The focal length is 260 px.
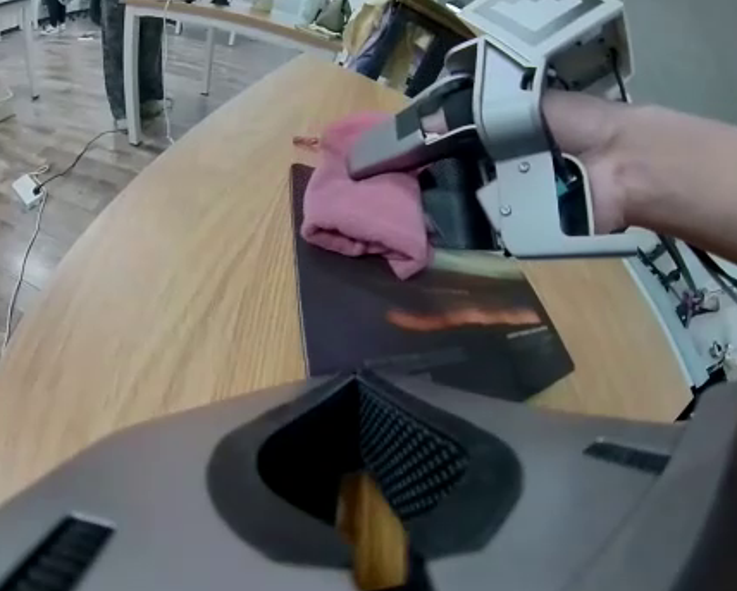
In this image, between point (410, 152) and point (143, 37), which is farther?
point (143, 37)

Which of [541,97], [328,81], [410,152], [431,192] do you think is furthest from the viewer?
[328,81]

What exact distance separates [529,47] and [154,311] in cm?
21.1

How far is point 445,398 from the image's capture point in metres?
0.09

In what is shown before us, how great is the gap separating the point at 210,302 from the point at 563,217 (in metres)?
0.17

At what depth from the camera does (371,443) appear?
0.10 meters

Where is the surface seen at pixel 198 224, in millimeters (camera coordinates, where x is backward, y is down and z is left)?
(-121, -36, 93)

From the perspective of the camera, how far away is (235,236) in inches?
5.06

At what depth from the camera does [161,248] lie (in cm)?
10.4

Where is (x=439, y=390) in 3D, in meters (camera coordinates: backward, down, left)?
(-0.099, 0.037, -0.027)

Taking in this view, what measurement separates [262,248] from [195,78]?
8.941ft

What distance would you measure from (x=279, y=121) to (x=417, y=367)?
25.5 centimetres

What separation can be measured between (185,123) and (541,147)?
192.6 centimetres

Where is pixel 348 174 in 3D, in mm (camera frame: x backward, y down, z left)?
(-174, -87, 14)

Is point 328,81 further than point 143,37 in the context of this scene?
No

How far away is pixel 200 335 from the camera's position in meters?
0.10

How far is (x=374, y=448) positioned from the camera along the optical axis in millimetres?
97

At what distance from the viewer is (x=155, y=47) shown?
2.246 ft

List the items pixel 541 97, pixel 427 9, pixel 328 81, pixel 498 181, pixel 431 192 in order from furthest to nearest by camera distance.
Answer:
pixel 427 9, pixel 328 81, pixel 431 192, pixel 498 181, pixel 541 97

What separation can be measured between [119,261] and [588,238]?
0.21 m

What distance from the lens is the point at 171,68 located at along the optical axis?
1.43m

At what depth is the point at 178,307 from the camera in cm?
9.8

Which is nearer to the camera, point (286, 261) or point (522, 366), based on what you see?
point (286, 261)
